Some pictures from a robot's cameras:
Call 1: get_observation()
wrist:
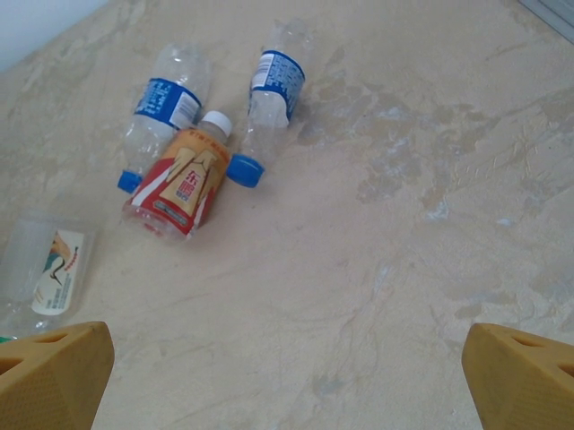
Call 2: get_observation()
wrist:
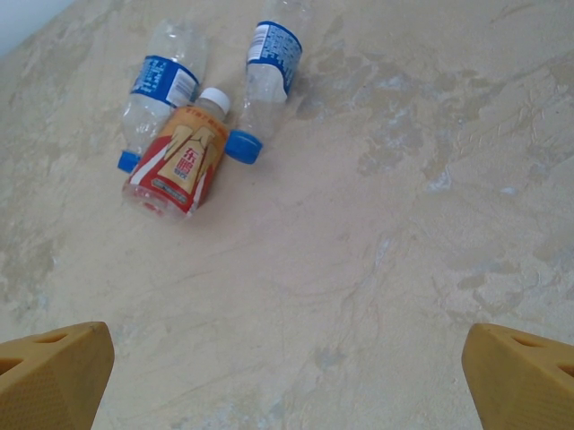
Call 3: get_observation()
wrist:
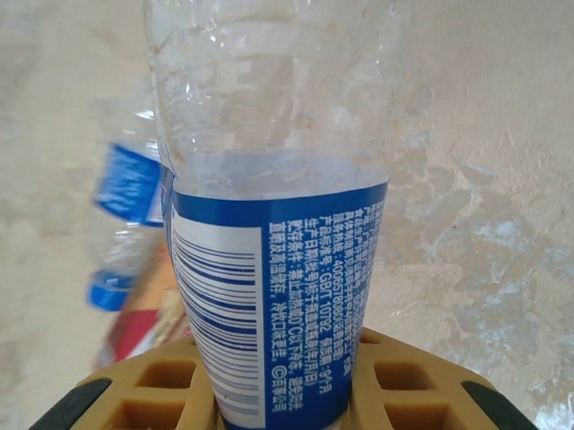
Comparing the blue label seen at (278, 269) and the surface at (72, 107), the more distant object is the surface at (72, 107).
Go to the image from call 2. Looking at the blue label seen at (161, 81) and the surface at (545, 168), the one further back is the blue label seen at (161, 81).
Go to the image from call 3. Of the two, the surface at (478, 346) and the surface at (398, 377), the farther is the surface at (478, 346).
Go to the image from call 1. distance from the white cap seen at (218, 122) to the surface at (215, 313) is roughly 179 mm
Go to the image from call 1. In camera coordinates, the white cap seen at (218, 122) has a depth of 341 mm.
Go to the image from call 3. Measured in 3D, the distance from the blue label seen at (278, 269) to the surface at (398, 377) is 37 mm.
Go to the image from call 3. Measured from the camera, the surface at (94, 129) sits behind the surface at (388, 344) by 219 mm.
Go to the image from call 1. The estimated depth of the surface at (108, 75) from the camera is 456 mm.
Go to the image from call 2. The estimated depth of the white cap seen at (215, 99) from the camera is 335 mm.
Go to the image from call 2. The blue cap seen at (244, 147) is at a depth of 298 mm.
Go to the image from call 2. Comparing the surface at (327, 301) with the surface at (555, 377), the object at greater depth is the surface at (327, 301).
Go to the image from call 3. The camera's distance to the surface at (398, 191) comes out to 217 mm.
